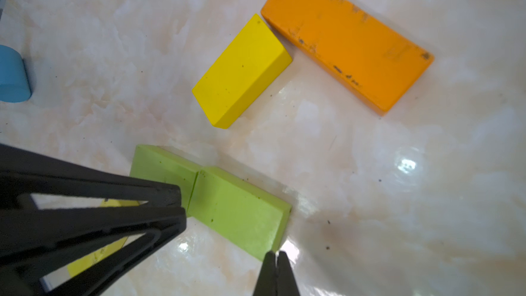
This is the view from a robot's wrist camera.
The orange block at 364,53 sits 10.3 cm from the gripper's fingertips.
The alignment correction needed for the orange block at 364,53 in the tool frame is 3.9 cm to the right and 8.5 cm up.
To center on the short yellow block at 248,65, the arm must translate left.
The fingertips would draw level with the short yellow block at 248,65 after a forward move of 6.2 cm.
